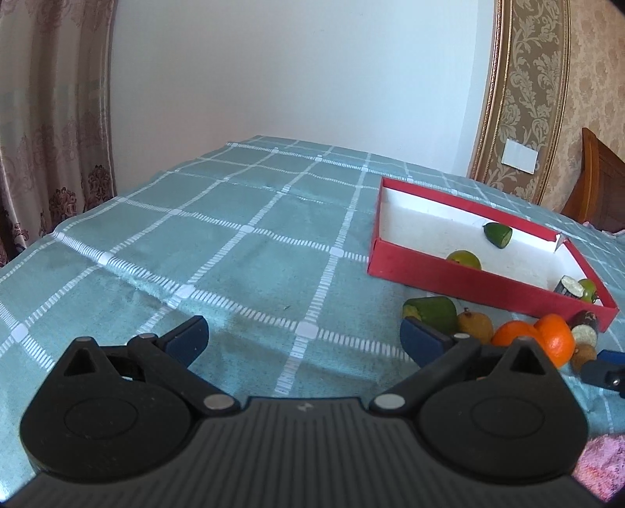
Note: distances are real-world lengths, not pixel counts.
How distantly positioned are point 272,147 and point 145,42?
627 millimetres

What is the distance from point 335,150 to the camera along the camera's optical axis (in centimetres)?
64.5

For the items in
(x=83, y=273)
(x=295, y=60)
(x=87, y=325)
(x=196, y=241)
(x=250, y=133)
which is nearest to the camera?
(x=87, y=325)

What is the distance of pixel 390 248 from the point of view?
0.213m

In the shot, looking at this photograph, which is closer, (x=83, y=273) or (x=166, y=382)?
(x=166, y=382)

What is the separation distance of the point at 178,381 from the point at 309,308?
0.133m

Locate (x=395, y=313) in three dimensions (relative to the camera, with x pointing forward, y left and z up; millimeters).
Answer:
(198, -65, -47)

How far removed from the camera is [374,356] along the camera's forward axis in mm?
163

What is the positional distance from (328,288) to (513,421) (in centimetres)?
17.5

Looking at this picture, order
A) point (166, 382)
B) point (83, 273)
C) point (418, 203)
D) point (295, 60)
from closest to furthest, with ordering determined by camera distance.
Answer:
point (166, 382) → point (83, 273) → point (418, 203) → point (295, 60)

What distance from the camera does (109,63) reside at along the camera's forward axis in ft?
2.096

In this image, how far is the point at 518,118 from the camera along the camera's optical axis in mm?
695

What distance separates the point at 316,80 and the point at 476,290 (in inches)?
29.84

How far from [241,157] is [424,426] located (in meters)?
0.505

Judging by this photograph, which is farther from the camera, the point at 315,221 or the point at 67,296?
the point at 315,221

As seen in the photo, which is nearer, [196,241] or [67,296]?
[67,296]

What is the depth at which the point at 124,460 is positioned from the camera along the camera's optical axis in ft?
0.115

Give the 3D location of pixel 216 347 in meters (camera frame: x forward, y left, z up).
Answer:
(0.155, 0.050, -0.057)

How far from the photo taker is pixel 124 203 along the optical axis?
0.299 metres

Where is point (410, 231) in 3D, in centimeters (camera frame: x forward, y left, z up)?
(30.8, -11.8, 1.8)

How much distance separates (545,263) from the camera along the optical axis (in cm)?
29.5

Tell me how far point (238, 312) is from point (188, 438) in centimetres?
13.6

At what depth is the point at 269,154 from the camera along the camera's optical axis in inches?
20.80
